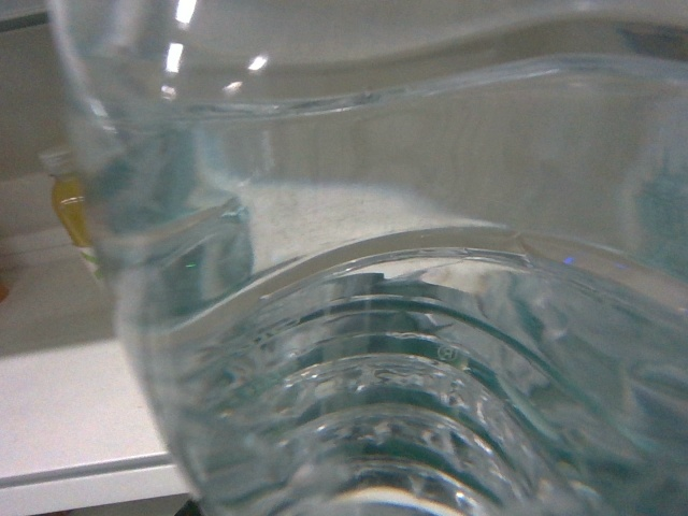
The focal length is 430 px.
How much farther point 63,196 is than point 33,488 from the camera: 5.9 cm.
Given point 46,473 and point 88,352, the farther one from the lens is point 88,352.
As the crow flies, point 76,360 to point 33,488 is 13.8 cm.
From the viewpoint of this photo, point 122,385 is 38.4 cm away.
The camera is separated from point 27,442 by 34.8 cm.
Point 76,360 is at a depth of 42.7 cm.
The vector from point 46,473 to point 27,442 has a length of 4.7 cm.
